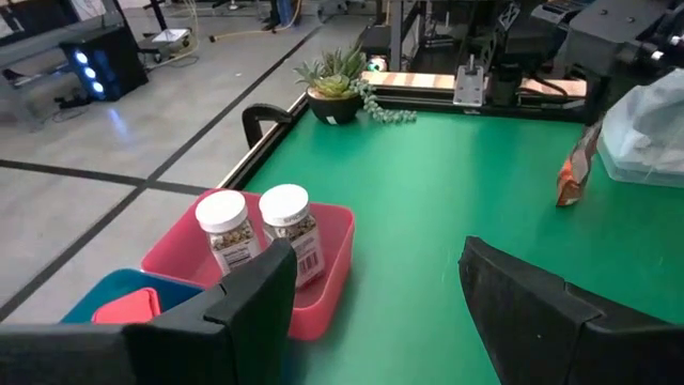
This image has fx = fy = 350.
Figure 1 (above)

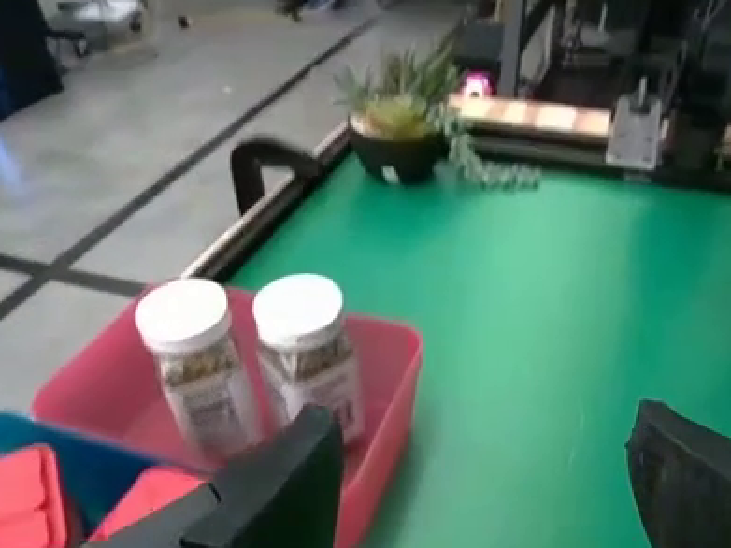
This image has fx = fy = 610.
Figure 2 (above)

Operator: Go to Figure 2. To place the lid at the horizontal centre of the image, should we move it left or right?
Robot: right
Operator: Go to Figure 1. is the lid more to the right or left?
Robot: left
